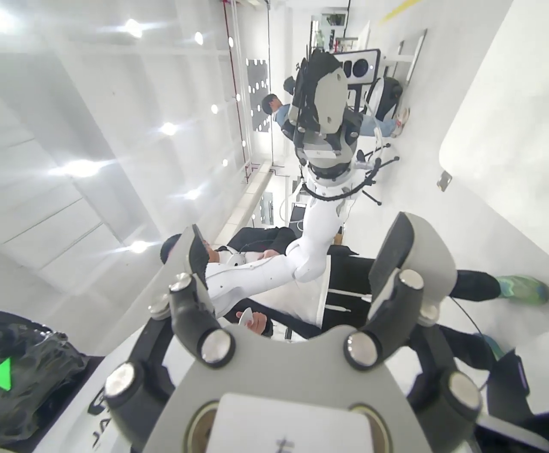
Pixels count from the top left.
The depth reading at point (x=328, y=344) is 0.2 ft.
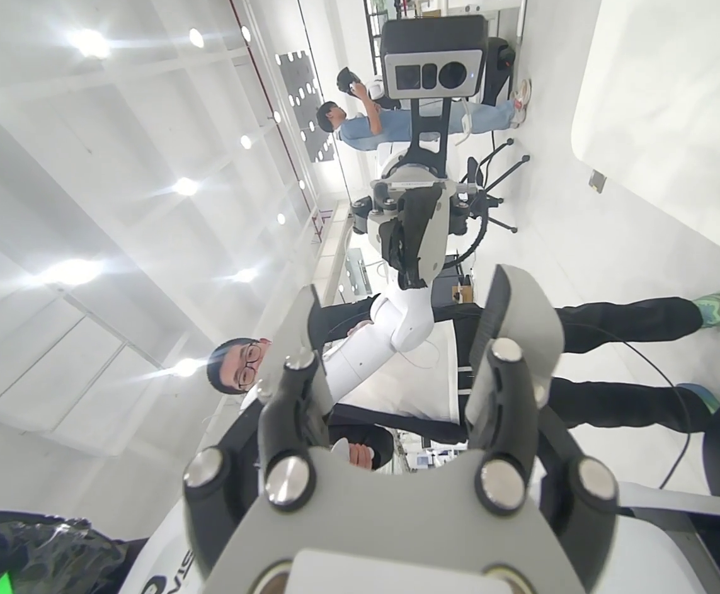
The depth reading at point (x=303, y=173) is 21.2 ft.
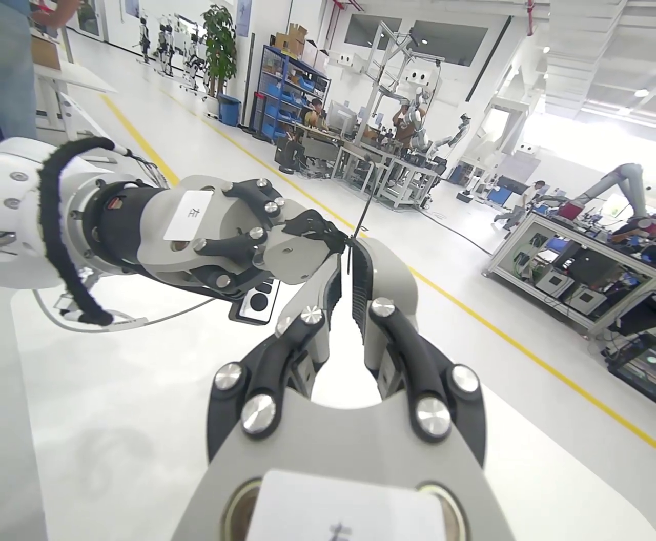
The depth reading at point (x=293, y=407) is 0.2 ft.
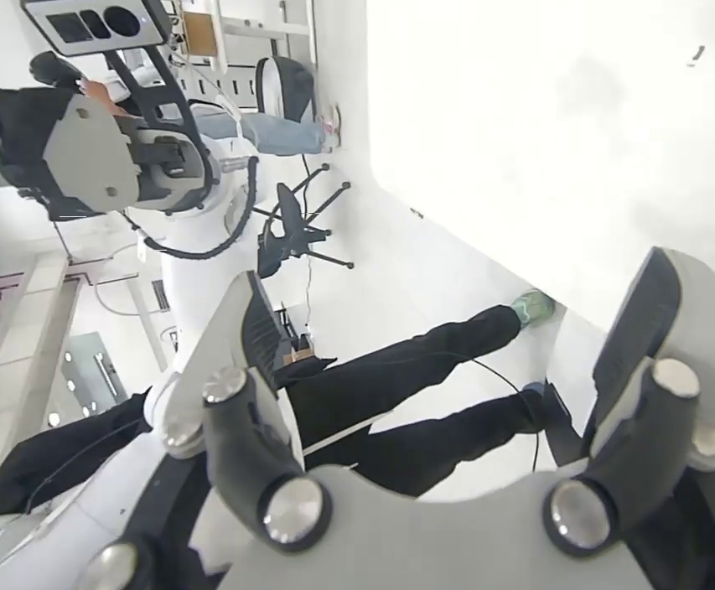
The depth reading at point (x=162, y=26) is 0.9 ft.
